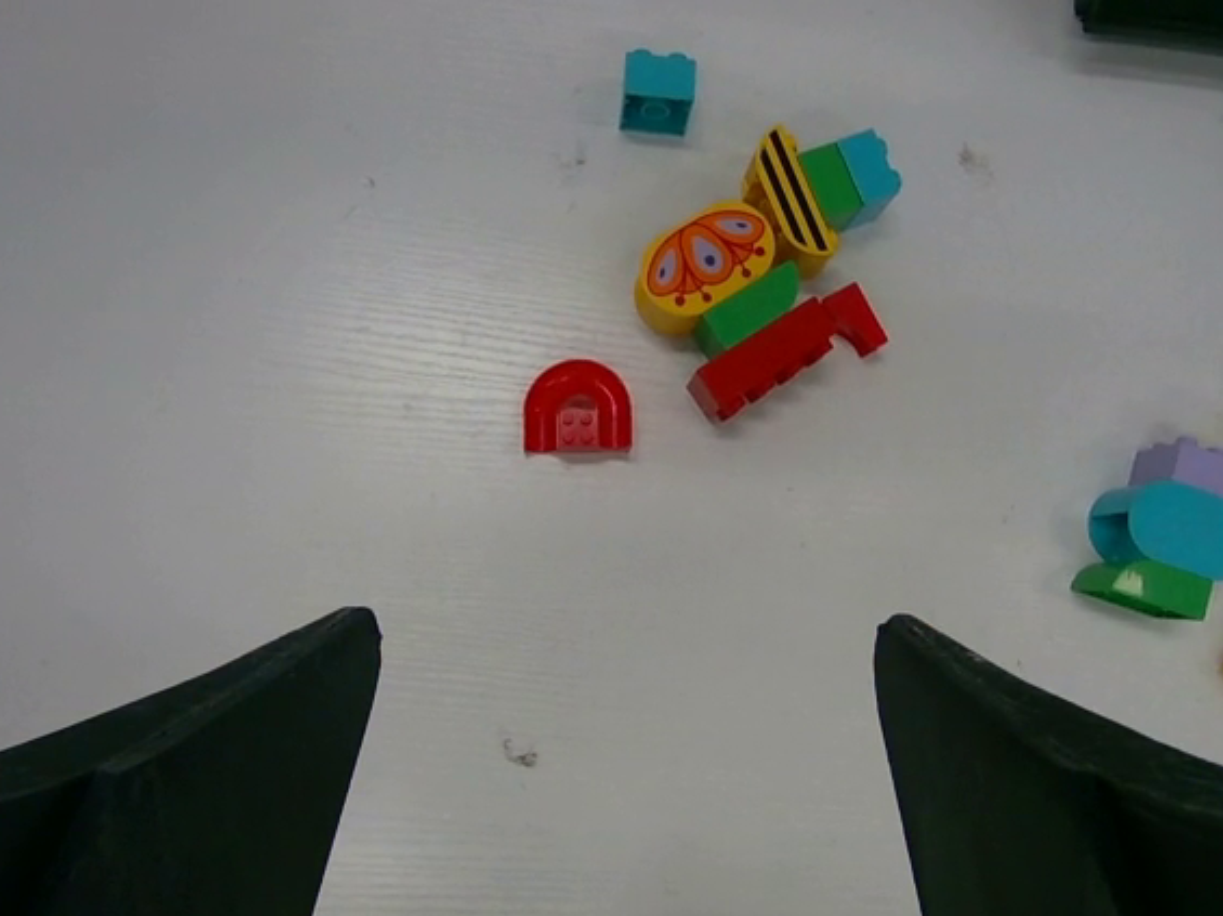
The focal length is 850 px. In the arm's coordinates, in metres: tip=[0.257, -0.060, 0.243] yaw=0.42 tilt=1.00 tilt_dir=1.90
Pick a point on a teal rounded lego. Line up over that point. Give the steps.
Teal rounded lego: pixel (1187, 529)
Spot straight below the gripper: (572, 624)
Gap right in the image ≈ 0.273 m
Gap up in the image ≈ 0.043 m
Image right, in the arm's axes = (cos(yaw), sin(yaw)) = (cos(0.42), sin(0.42)) = (0.913, 0.408)
Image up, in the arm's axes = (-sin(yaw), cos(yaw)) = (-0.408, 0.913)
Move = gap right × image right + gap up × image up = 0.273 × (0.913, 0.408) + 0.043 × (-0.408, 0.913) = (0.232, 0.151) m
New position = tip + move = (0.257, -0.060) + (0.232, 0.151) = (0.489, 0.091) m
Length of the move = √(0.232² + 0.151²) = 0.277 m
Lined up before the move (within 0.02 m)? 0.277 ≥ 0.02, so no
